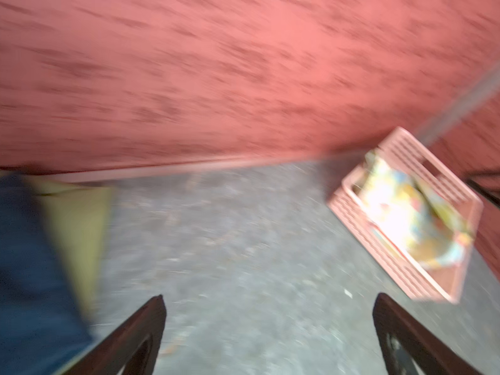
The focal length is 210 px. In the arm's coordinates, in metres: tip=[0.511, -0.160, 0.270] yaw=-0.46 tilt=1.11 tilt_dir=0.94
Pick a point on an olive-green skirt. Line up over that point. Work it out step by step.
Olive-green skirt: at (78, 227)
Where the gripper would land: (211, 330)
Error right in the picture: about -0.193 m
Error up in the picture: about 0.106 m
Picture right, in the arm's axes = (cos(yaw), sin(yaw)) = (cos(-0.46), sin(-0.46)) = (0.896, -0.444)
Picture up, in the arm's axes = (-sin(yaw), cos(yaw)) = (0.444, 0.896)
Move = error right * picture right + error up * picture up = -0.193 * (0.896, -0.444) + 0.106 * (0.444, 0.896) = (-0.126, 0.181) m
Target = tip + move = (0.511, -0.160) + (-0.126, 0.181) = (0.385, 0.021) m
Length of the move = sqrt((-0.126)^2 + 0.181^2) = 0.221 m
Lined up before moving (within 0.02 m)? 0.221 >= 0.02, so no
